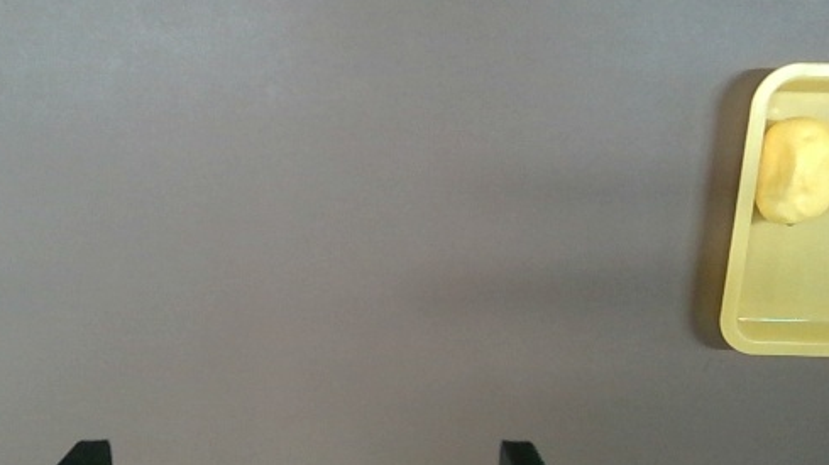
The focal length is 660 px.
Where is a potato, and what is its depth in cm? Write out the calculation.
Pixel: (801, 169)
Edge pixels: (791, 223), (809, 118)
Apparent size = sqrt((809 - 791)^2 + (223 - 118)^2) = 107 px
True size: about 9.1 cm
Distance = focal length * true size / apparent size = 660 * 9.1 / 107 = 56.1 cm
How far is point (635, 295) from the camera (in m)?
0.61
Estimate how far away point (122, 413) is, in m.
0.67
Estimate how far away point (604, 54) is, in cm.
57.4
